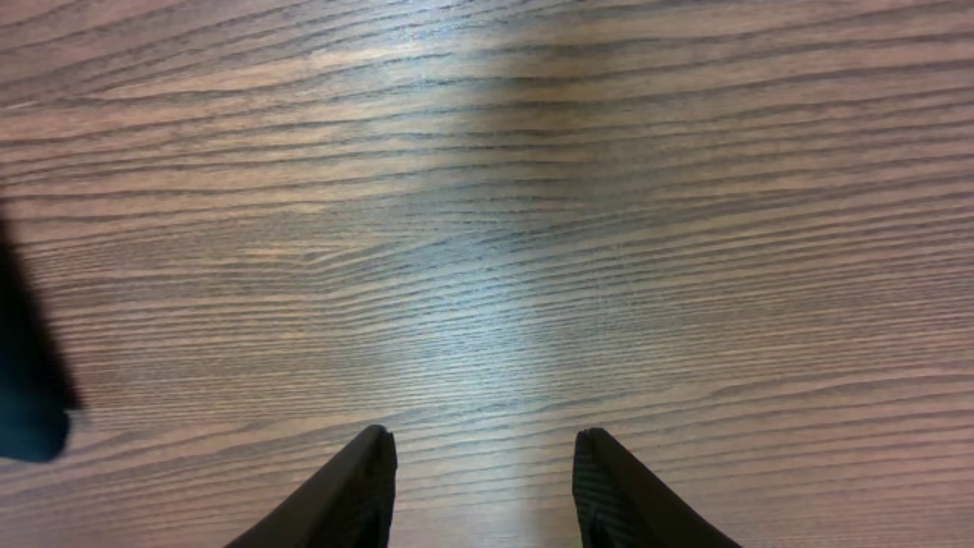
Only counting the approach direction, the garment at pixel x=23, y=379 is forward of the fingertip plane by 4.9 inches.
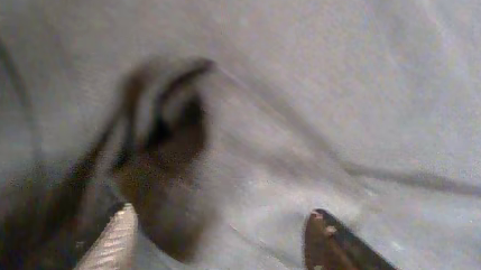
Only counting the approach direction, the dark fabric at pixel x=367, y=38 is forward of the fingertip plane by 5.4 inches.
